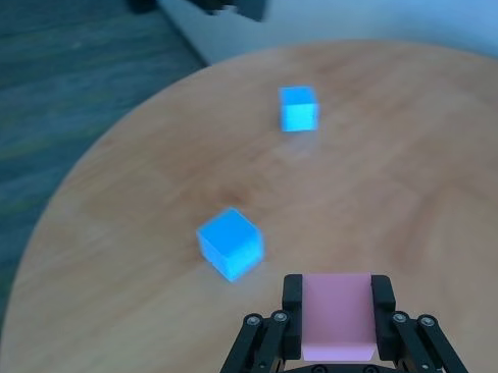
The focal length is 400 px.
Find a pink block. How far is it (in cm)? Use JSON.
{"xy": [338, 332], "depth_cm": 15.8}
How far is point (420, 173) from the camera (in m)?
0.356
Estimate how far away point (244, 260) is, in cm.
27.1
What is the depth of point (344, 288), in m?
0.170
